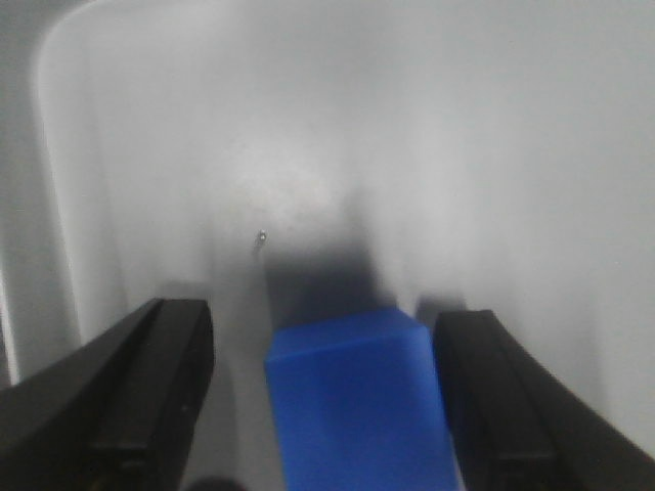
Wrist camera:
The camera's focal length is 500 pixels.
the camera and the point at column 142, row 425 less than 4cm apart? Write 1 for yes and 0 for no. 0
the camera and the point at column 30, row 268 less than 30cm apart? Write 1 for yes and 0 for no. 1
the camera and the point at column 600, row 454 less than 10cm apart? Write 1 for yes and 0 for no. 1
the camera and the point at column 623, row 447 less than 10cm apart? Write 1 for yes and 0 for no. 1
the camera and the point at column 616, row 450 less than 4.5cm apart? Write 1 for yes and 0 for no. 0
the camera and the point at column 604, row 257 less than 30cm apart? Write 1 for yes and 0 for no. 1
